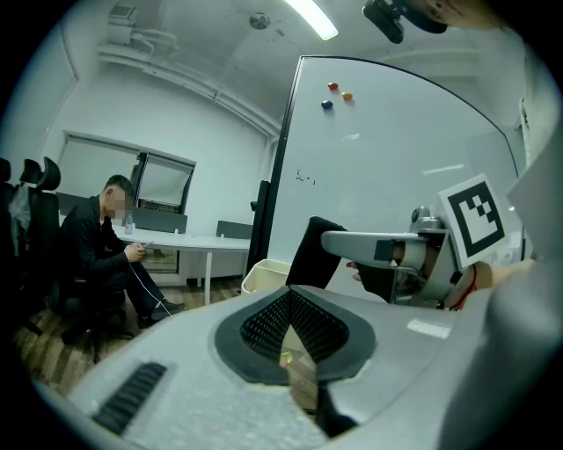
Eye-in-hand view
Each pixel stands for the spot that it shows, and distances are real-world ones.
What is the direct line distance between point (193, 153) and point (172, 268)? No need to be exact. Spell it out.
One hundred seventy-seven centimetres
please estimate depth for point (267, 241)
No need to be exact. Spell it out.
Twenty-eight centimetres
What depth would a depth sensor at the camera report for point (193, 153)? No need to be exact. Spell it out.
One hundred fifty-seven centimetres
Depth reading at point (183, 255)? No need to be exact. Spell it out.
One hundred sixty centimetres
